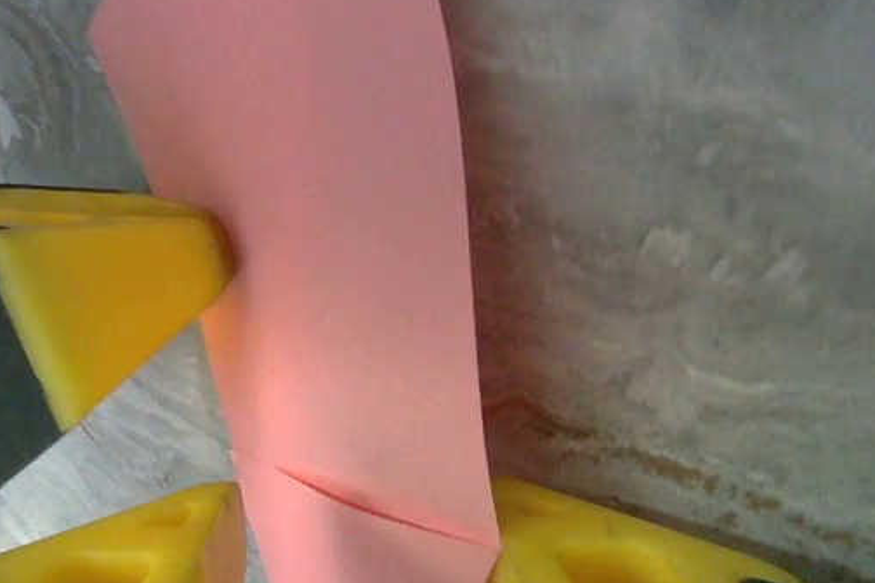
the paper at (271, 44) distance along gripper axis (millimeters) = 46
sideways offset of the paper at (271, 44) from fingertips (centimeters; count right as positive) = -1.3
